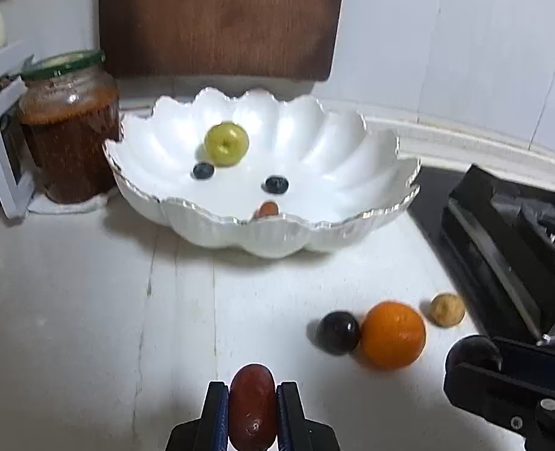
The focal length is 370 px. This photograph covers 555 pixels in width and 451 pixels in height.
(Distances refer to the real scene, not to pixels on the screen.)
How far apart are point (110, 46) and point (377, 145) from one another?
12.47 inches

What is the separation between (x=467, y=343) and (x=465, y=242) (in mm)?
244

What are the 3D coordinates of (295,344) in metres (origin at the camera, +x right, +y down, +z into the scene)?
(0.013, 0.078, 0.235)

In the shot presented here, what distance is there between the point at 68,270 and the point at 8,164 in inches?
4.92

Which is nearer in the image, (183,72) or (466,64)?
(183,72)

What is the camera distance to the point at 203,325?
239mm

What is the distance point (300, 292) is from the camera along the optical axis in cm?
27.4

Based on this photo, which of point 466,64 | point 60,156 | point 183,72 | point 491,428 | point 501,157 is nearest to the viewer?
point 491,428

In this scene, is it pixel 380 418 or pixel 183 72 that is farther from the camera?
pixel 183 72

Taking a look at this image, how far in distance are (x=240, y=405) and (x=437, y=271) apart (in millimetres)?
260

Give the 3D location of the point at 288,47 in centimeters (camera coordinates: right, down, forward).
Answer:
(1.6, -20.8, 39.6)

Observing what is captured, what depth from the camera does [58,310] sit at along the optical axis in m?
0.233

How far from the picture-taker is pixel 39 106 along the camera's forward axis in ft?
0.884

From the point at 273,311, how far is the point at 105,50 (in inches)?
13.63

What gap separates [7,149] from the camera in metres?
0.279

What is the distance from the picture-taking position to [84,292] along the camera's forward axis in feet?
0.822

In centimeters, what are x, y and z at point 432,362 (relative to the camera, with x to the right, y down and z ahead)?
(11.1, 9.2, 23.3)

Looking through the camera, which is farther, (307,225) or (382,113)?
(382,113)

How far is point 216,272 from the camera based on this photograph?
0.923ft

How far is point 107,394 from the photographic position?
188 millimetres

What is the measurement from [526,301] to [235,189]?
29.4 centimetres

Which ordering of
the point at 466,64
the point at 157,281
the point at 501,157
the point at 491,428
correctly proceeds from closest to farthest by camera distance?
the point at 491,428 < the point at 157,281 < the point at 466,64 < the point at 501,157

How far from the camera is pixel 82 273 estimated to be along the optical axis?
10.43 inches
